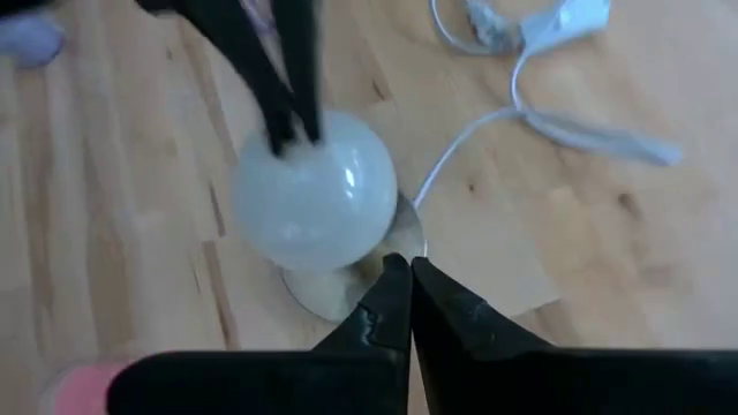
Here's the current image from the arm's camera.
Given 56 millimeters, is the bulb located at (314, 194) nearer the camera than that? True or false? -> False.
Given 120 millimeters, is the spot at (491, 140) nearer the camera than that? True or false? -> False.
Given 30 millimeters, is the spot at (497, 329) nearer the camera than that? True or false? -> False.
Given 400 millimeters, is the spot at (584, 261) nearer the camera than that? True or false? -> True.
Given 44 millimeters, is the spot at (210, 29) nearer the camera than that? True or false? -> False.
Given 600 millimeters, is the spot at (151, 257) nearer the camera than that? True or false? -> True.
